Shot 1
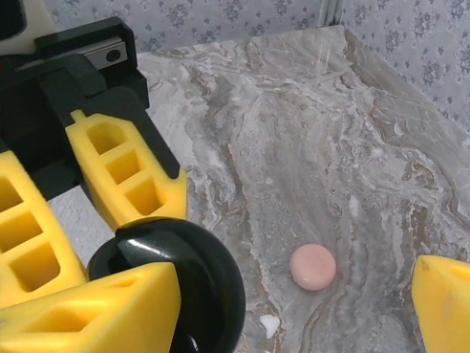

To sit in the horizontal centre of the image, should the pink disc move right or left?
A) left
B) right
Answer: A
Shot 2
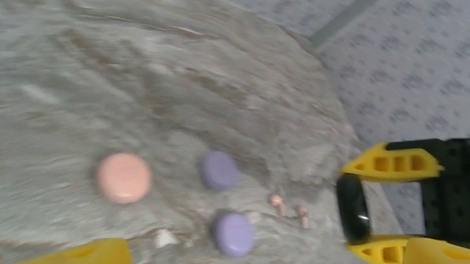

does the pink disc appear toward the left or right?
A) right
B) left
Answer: B
